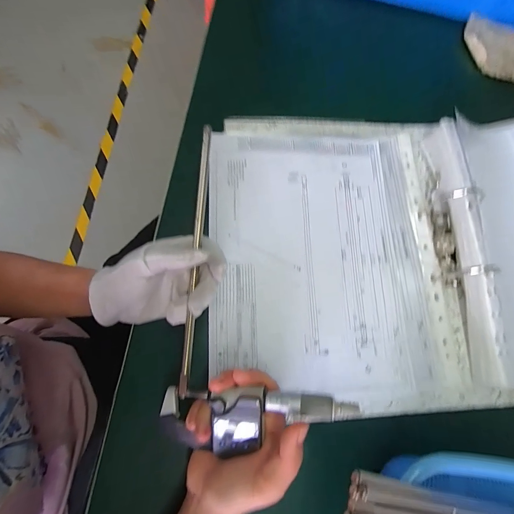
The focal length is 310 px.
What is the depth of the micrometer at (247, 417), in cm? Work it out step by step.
Edges: (159, 413), (361, 416)
True span ≈ 16.0 cm
Span in pixels = √((361 − 159)² + (416 − 413)²) = 202 px
Distance from the camera = focal length × true span / span in pixels = 310 × 16.0 / 202 = 24.6 cm
